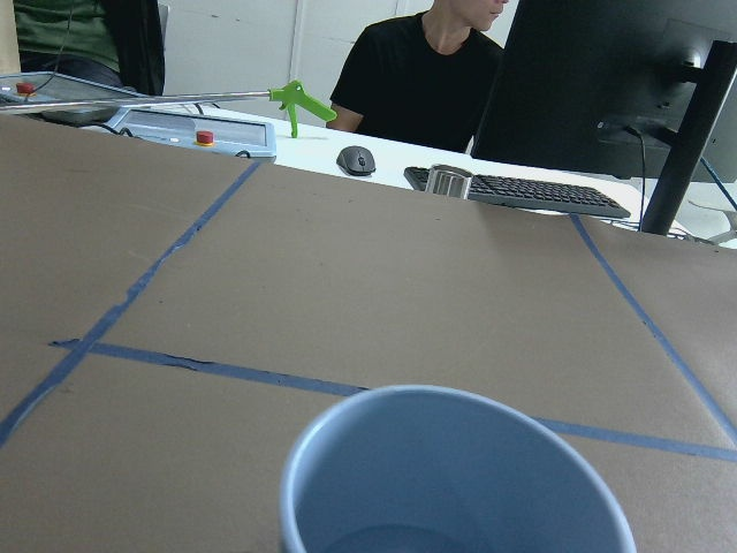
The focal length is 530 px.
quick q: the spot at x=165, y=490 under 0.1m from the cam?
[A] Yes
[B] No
[B] No

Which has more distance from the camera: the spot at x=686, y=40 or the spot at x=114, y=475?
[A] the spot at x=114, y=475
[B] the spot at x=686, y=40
[B] the spot at x=686, y=40

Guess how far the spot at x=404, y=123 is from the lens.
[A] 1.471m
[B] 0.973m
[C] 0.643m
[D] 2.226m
[A] 1.471m

